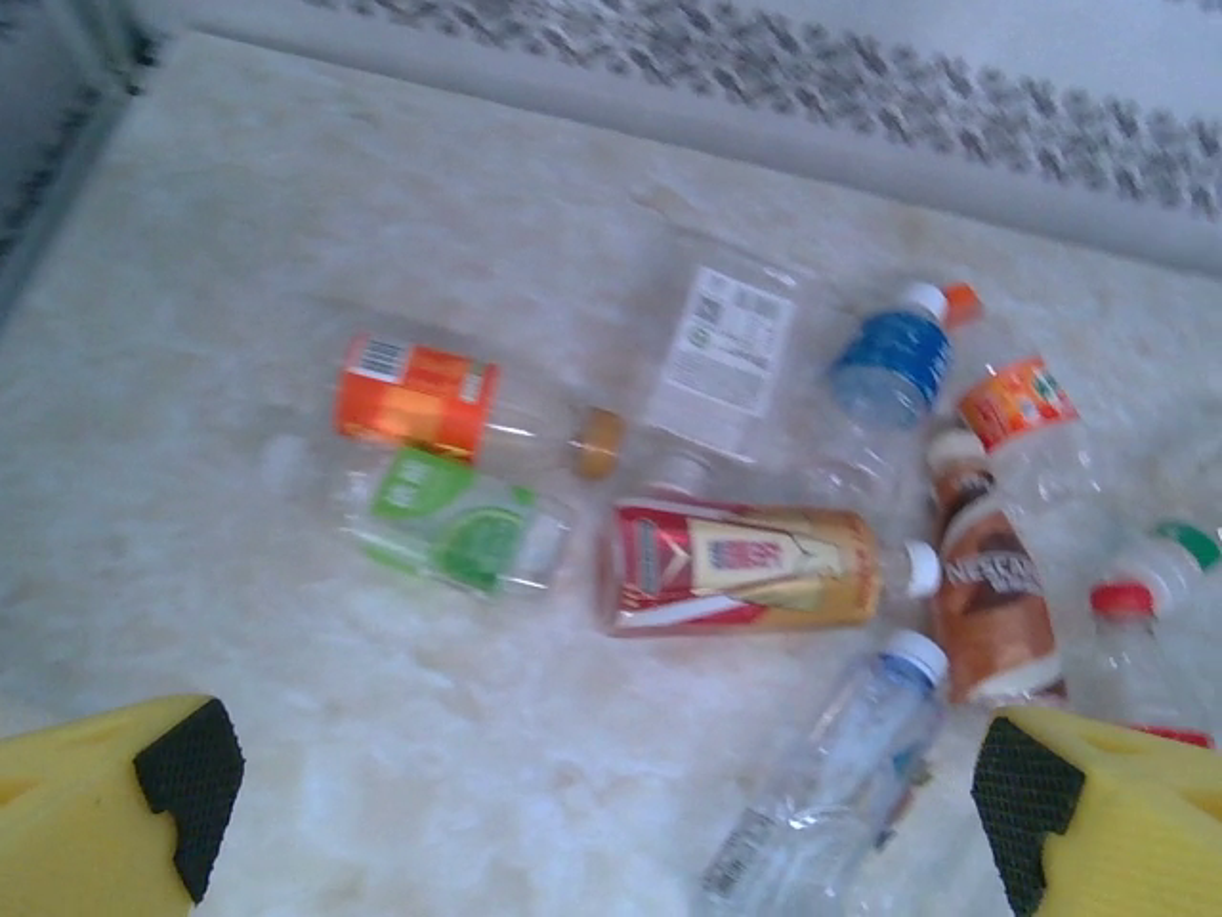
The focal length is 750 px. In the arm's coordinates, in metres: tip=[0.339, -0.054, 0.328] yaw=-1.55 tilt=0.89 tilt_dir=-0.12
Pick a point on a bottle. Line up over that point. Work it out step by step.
Bottle: at (791, 854)
Going straight down, the gripper lands at: (488, 784)
Offset right in the image: about 0.156 m
Offset up in the image: about -0.031 m
Image right, in the arm's axes = (cos(yaw), sin(yaw)) = (cos(-1.55), sin(-1.55)) = (0.021, -1.000)
Image up, in the arm's axes = (-sin(yaw), cos(yaw)) = (1.000, 0.021)
Move = offset right * image right + offset up * image up = 0.156 * (0.021, -1.000) + (-0.031) * (1.000, 0.021) = (-0.028, -0.157) m
Goal = tip + move = (0.339, -0.054) + (-0.028, -0.157) = (0.311, -0.211) m
Length of the move = sqrt((-0.028)^2 + (-0.157)^2) = 0.159 m
Already lined up (within 0.02 m)? 0.159 >= 0.02, so no
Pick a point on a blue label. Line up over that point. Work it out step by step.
Blue label: at (905, 344)
Going straight down, the gripper lands at: (488, 784)
Offset right in the image: about 0.222 m
Offset up in the image: about 0.239 m
Image right, in the arm's axes = (cos(yaw), sin(yaw)) = (cos(-1.55), sin(-1.55)) = (0.021, -1.000)
Image up, in the arm's axes = (-sin(yaw), cos(yaw)) = (1.000, 0.021)
Move = offset right * image right + offset up * image up = 0.222 * (0.021, -1.000) + 0.239 * (1.000, 0.021) = (0.244, -0.217) m
Goal = tip + move = (0.339, -0.054) + (0.244, -0.217) = (0.583, -0.271) m
Length of the move = sqrt(0.244^2 + (-0.217)^2) = 0.327 m
Already lined up (within 0.02 m)? 0.327 >= 0.02, so no
